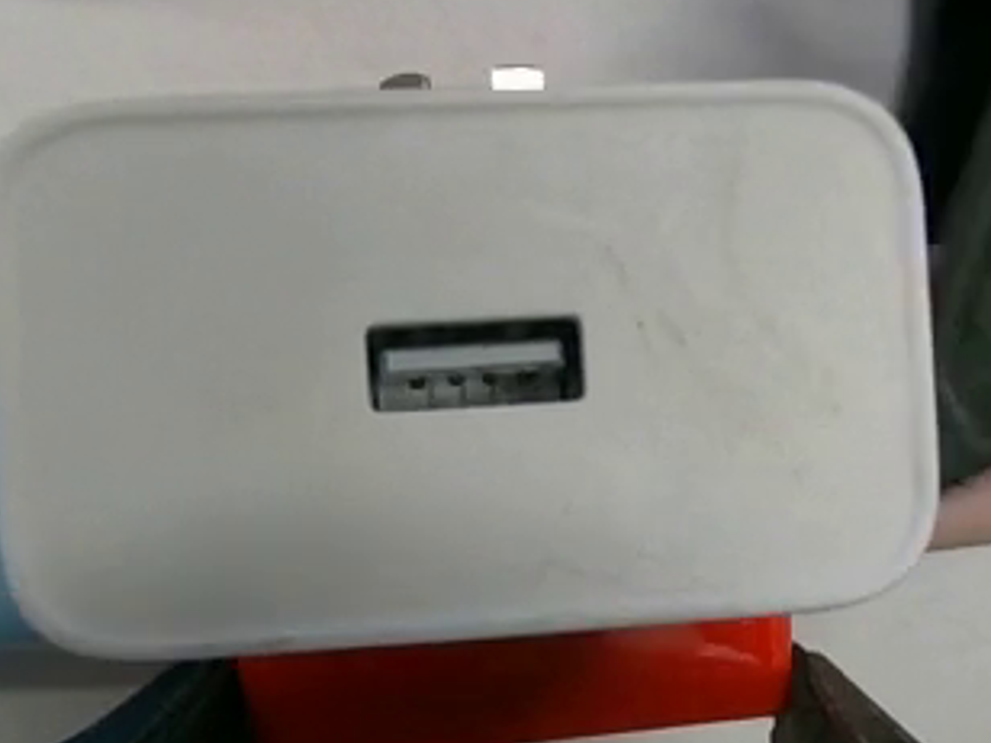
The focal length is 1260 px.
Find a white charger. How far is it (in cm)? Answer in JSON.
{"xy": [368, 368], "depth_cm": 7.1}
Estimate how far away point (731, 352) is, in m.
0.074
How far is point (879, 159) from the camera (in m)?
0.076
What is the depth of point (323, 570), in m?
0.071
